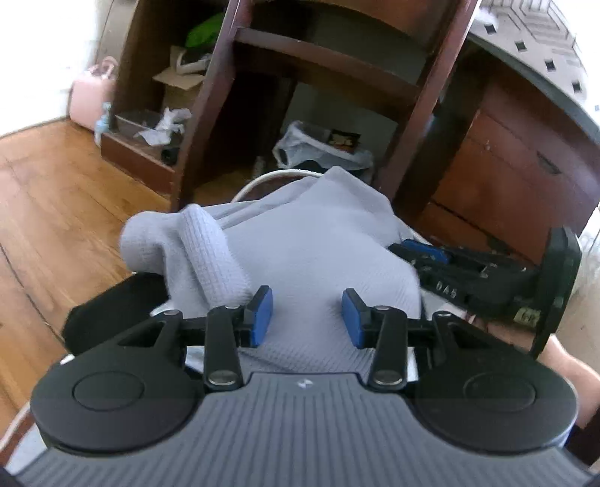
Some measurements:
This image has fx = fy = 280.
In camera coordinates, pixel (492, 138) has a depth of 0.382 metres.
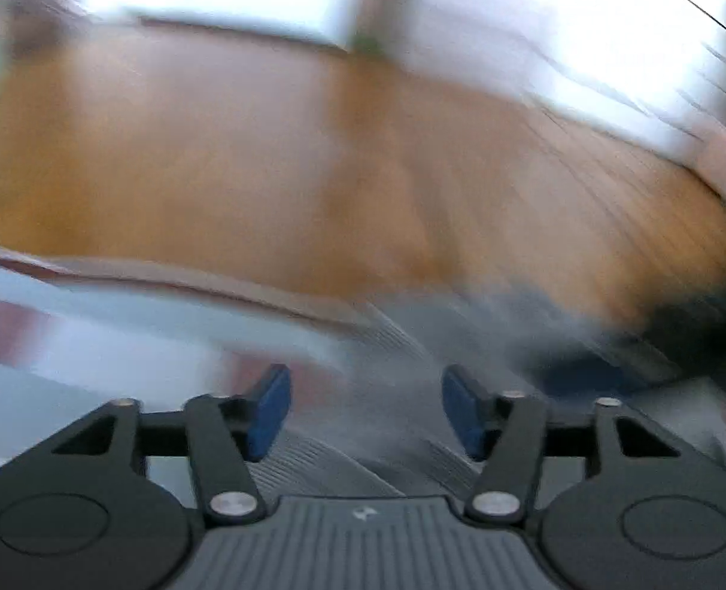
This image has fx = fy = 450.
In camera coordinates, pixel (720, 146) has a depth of 1.010 metres.
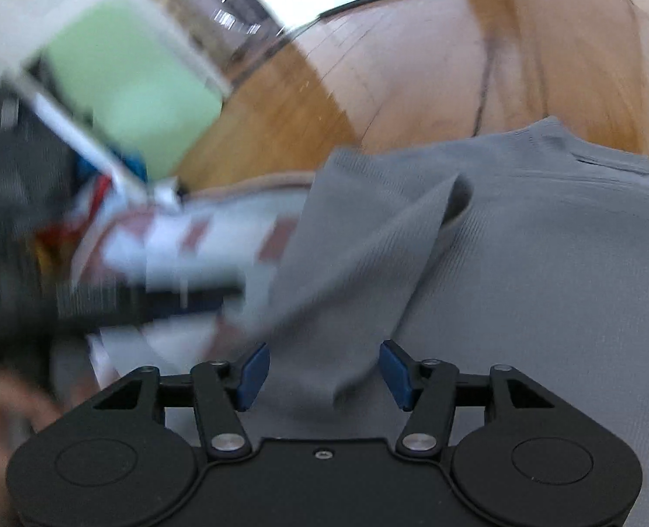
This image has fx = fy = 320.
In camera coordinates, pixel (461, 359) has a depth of 0.155 metres.
